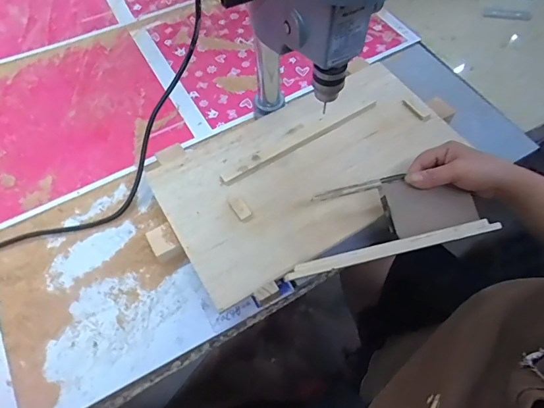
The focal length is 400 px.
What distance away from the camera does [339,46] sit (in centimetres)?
34.6

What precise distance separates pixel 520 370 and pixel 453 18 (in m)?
0.65

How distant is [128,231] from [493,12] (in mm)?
746

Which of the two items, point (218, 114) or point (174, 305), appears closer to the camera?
point (174, 305)

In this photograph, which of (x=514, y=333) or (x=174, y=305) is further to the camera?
(x=174, y=305)

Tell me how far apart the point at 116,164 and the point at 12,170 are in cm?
14.4

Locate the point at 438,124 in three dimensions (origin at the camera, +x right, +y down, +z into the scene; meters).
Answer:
(0.233, -0.111, 0.565)

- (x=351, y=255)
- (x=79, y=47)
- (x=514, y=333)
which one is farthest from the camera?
(x=79, y=47)

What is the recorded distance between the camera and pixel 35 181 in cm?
55.4

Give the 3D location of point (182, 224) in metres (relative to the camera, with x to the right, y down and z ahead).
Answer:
(-0.108, 0.025, 0.489)

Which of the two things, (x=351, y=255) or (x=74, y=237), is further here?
(x=74, y=237)

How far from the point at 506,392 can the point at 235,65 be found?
0.58 metres

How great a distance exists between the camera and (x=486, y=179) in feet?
1.45

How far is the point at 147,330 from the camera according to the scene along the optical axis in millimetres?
457

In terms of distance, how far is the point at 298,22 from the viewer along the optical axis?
0.34 m

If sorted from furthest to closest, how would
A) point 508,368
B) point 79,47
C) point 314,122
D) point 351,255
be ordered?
point 79,47, point 314,122, point 351,255, point 508,368

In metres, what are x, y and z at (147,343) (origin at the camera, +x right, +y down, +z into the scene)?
(-0.139, 0.155, 0.451)

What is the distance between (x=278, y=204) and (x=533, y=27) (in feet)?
1.98

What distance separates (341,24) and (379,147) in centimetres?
24.6

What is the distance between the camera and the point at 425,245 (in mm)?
427

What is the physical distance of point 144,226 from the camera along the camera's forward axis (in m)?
0.52

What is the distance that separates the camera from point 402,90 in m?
0.59

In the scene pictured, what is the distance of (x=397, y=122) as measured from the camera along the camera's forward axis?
22.03 inches
